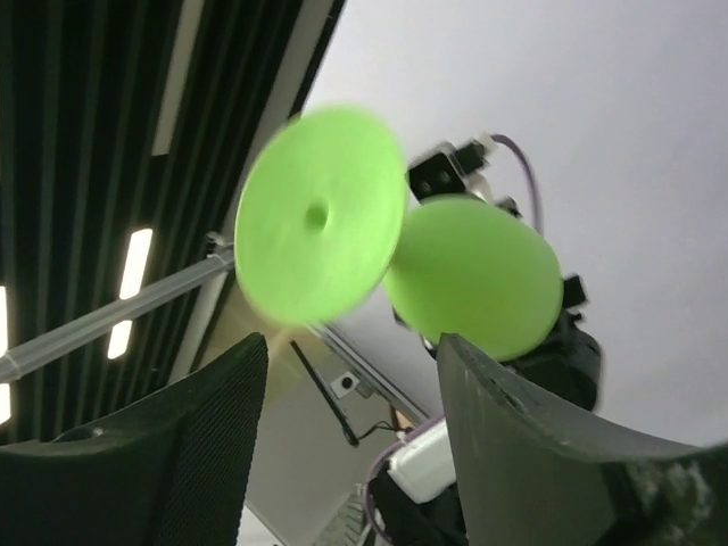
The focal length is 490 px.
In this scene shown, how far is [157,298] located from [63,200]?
1573mm

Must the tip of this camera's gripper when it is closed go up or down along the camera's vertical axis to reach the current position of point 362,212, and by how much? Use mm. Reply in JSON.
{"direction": "up", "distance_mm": 39}

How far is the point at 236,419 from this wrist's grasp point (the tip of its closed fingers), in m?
0.050

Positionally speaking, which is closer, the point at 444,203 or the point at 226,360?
the point at 226,360

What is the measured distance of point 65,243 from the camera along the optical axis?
2271 millimetres

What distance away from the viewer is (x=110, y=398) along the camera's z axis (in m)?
3.822

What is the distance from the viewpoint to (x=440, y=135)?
72.1 cm

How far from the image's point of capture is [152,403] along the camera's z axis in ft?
0.278

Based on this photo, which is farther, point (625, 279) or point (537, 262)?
point (625, 279)

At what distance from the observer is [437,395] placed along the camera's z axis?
2.953 feet

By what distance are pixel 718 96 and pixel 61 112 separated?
79.19 inches

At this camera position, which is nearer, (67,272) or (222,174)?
(67,272)

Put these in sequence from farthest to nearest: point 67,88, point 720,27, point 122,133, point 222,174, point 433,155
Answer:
point 222,174 → point 122,133 → point 67,88 → point 720,27 → point 433,155

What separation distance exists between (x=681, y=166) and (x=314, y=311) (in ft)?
1.918

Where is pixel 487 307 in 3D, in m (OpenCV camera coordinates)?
(0.063, 0.018, 0.254)

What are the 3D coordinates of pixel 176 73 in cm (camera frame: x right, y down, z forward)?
(-78.8, -83.9, 205.2)

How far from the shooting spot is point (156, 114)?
211.2cm

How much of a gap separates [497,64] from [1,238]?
2089mm

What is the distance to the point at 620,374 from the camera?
2.321 ft

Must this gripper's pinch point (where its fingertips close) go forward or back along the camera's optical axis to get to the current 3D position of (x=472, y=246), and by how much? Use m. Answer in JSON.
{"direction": "forward", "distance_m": 0.100}

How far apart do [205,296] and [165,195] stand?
125.7 cm

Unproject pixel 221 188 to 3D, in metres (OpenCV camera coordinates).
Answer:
(-0.851, -0.505, 2.919)

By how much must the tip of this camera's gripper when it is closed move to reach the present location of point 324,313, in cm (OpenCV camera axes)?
(-0.9, -0.7, 0.8)

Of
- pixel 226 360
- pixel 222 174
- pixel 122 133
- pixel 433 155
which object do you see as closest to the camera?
pixel 226 360

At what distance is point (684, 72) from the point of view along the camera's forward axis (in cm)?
54.2

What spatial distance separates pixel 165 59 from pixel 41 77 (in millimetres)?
471

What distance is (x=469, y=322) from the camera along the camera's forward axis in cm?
25.6
